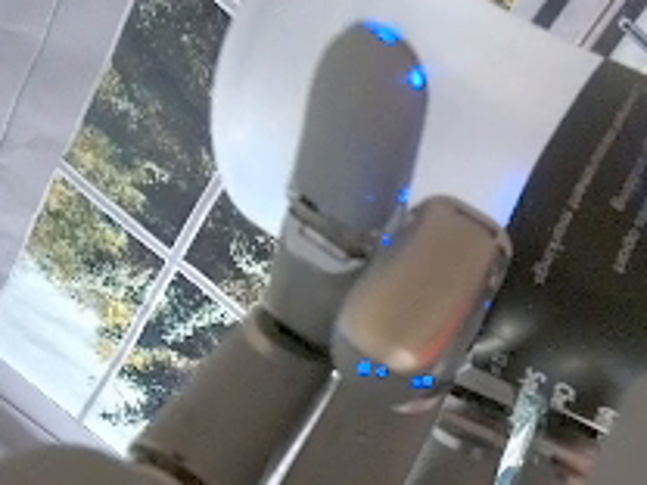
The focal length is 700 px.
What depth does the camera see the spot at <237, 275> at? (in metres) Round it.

0.66 metres

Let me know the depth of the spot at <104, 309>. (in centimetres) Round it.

72 centimetres

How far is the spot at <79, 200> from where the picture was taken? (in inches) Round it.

28 inches

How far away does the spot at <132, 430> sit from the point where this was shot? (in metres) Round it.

0.74 metres

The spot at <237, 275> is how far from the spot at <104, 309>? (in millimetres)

140 millimetres

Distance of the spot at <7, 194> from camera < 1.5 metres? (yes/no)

yes

